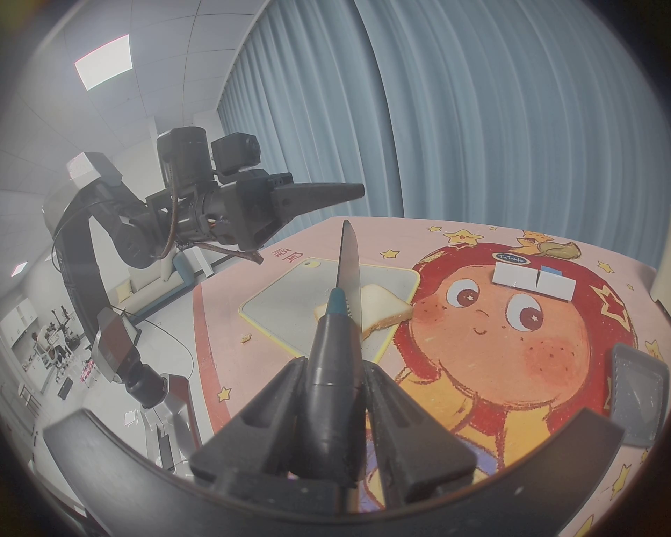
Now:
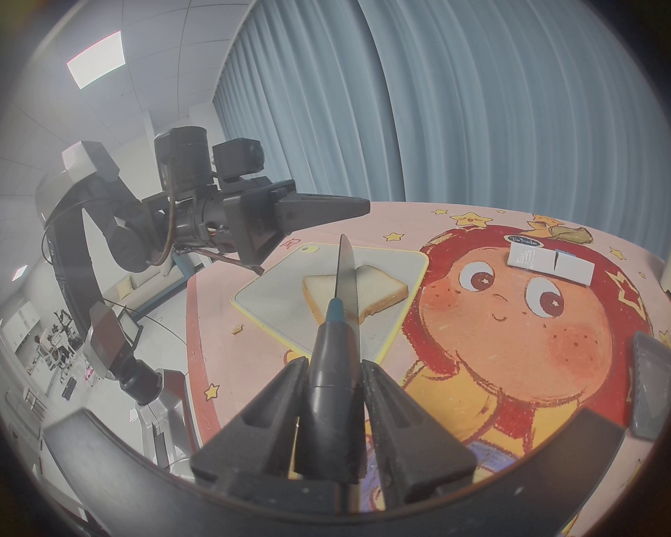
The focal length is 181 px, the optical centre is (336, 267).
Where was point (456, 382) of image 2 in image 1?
[437, 386]
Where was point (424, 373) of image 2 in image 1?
[410, 378]
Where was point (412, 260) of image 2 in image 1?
[405, 278]
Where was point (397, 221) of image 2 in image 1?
[393, 238]
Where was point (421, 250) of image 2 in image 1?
[414, 267]
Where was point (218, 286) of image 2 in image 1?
[224, 296]
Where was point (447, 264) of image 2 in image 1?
[436, 282]
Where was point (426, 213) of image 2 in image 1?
[421, 230]
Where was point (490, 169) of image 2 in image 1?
[486, 184]
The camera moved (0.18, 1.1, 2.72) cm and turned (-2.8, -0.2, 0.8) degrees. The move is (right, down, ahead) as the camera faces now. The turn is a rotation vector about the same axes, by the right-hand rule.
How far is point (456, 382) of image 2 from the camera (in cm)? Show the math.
Same point in image 1: (437, 386)
Lens distortion: too large to triangulate
Estimated depth ≈ 10.3 cm
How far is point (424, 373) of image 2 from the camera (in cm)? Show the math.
Same point in image 1: (410, 378)
Lens distortion: too large to triangulate
Estimated depth ≈ 11.7 cm
